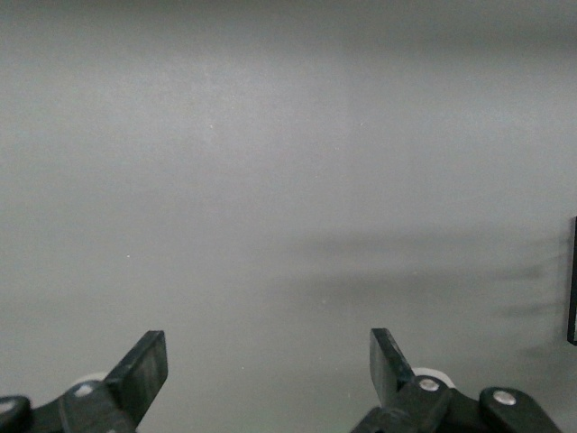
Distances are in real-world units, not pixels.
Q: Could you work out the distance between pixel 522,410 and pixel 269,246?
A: around 48.1 centimeters
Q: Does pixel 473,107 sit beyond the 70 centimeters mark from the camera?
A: no
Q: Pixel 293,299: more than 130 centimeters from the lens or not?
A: no
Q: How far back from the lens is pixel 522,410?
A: around 9.1 centimeters
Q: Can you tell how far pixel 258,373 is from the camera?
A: around 60.1 centimeters
